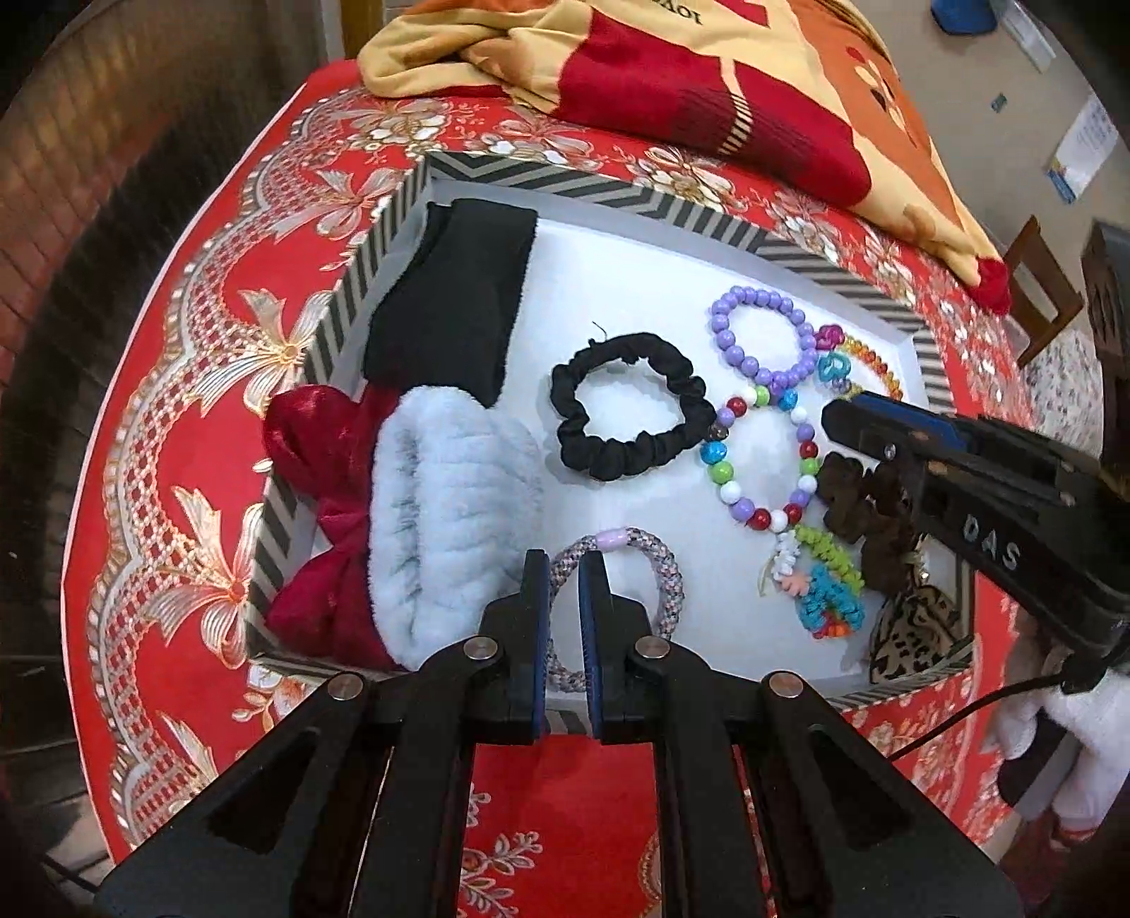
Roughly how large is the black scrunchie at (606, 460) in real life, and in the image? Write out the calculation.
True size ≈ 5.4 cm
Edge pixels: (620, 336), (644, 470)
Size in pixels = √((644 − 620)² + (470 − 336)²) = 136 px
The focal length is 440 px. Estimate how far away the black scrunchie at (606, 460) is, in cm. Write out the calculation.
Distance from the camera = focal length × true size / size in pixels = 440 × 5.4 / 136 = 17.5 cm
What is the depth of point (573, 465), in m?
0.16
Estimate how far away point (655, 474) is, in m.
0.17
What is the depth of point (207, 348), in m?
0.16
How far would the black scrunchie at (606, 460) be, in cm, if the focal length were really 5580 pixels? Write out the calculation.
Distance from the camera = focal length × true size / size in pixels = 5580 × 5.4 / 136 = 221.6 cm
